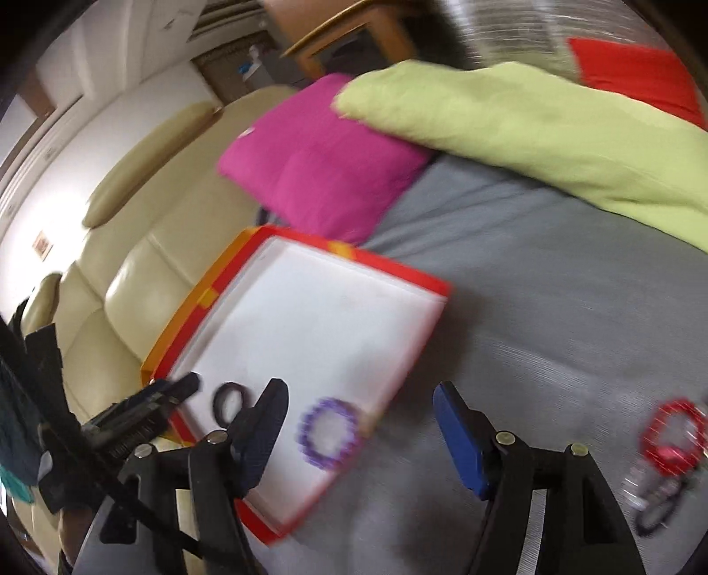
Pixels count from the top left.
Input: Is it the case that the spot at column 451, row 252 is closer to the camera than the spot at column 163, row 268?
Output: yep
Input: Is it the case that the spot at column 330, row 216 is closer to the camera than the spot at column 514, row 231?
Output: nope
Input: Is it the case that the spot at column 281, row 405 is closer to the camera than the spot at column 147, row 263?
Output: yep
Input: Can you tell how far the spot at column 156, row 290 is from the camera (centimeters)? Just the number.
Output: 45.5
